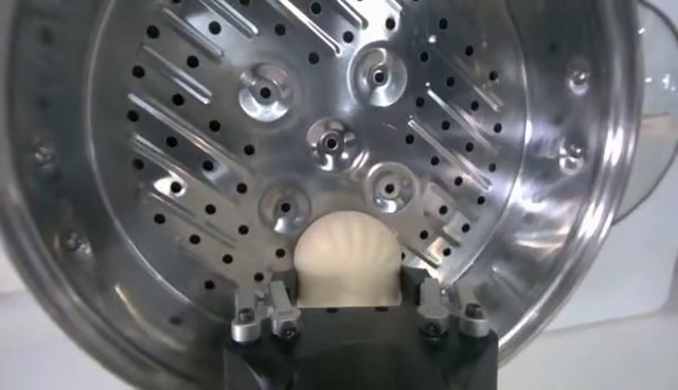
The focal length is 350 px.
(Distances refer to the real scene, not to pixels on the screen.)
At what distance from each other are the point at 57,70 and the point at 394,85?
7.08 inches

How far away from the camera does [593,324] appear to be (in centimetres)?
50.8

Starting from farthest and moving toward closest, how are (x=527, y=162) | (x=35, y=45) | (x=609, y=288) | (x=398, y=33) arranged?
(x=609, y=288) > (x=527, y=162) > (x=398, y=33) > (x=35, y=45)

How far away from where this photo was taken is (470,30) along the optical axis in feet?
0.739

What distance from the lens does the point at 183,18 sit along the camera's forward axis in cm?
19.3

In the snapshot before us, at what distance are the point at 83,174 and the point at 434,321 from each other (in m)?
0.189

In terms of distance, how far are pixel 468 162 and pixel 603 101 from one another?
83 millimetres

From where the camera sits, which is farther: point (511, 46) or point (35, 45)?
point (511, 46)

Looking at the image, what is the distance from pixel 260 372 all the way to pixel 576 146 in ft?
0.722

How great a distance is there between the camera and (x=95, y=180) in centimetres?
18.9

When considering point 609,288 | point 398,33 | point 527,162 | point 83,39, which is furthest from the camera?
point 609,288

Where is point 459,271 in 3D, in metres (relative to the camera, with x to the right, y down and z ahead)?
(0.090, 0.054, 0.266)

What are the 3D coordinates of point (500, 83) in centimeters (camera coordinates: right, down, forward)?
(10.9, -8.1, 23.7)

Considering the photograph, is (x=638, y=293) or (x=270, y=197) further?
(x=638, y=293)

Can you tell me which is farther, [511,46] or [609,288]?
[609,288]

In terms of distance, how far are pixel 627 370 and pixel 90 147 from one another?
0.728m

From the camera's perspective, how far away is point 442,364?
0.128 meters

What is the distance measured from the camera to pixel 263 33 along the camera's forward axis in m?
0.202

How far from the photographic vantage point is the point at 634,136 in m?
0.192

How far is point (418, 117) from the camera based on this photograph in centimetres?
23.3

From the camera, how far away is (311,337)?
144 mm

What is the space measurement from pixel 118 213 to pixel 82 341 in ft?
0.228

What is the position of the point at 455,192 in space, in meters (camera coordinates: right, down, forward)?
(0.081, -0.006, 0.249)
